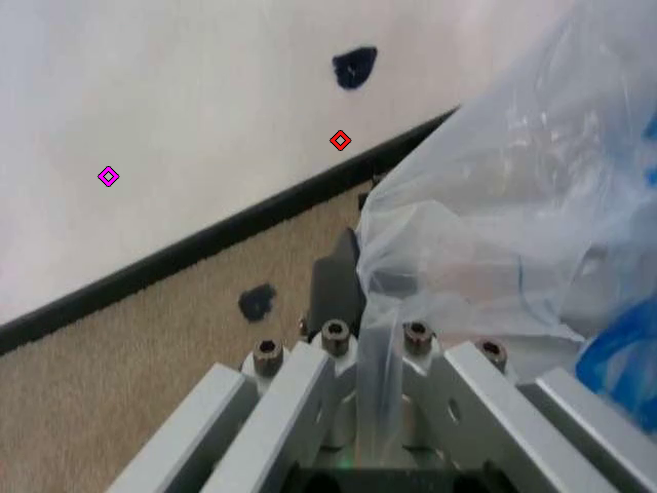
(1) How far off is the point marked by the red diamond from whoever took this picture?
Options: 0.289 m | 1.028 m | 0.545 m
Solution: 0.545 m
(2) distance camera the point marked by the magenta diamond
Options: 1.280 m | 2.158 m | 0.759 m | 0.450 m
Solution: 0.450 m
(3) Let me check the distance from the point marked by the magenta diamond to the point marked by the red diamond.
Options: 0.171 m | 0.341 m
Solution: 0.341 m
